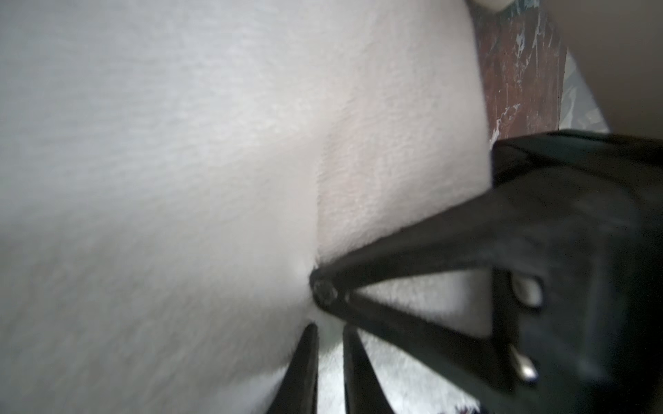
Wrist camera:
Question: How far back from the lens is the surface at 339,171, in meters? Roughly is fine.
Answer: about 0.09 meters

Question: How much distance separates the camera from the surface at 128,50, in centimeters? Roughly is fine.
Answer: about 5 centimeters

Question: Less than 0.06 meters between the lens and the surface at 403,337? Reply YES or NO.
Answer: NO

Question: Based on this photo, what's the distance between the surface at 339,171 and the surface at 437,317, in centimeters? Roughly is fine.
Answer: about 6 centimeters

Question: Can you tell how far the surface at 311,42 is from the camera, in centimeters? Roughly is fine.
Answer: about 7 centimeters

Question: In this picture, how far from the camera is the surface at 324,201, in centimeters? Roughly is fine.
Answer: about 9 centimeters

